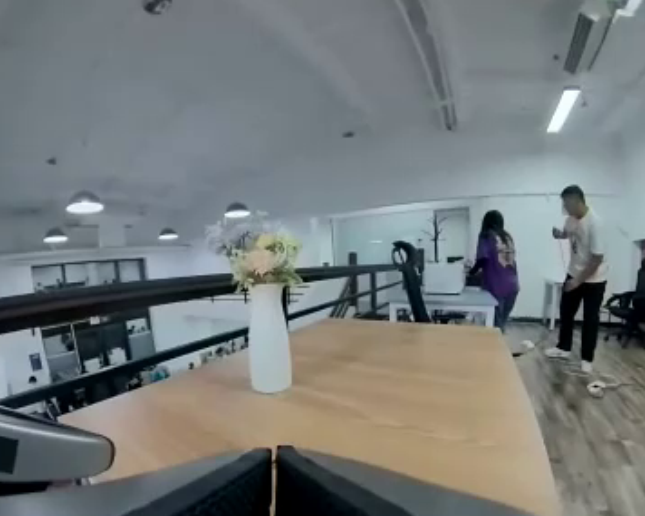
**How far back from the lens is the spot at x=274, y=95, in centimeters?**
Approx. 344.3 centimeters

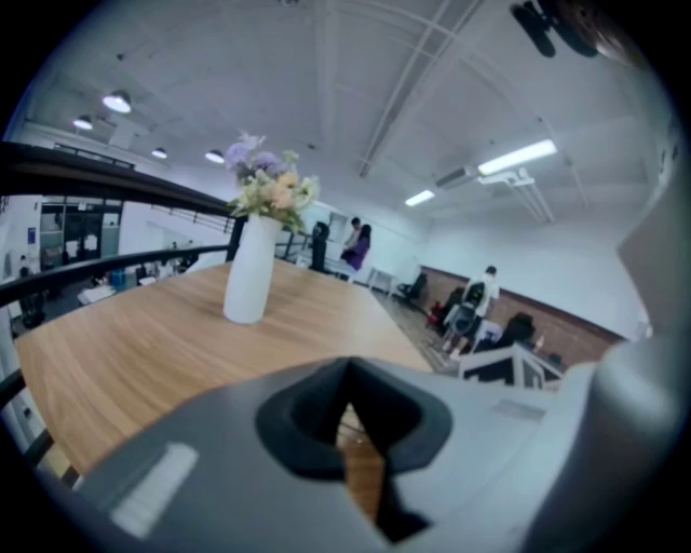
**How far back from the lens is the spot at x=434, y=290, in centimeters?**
Approx. 419.7 centimeters

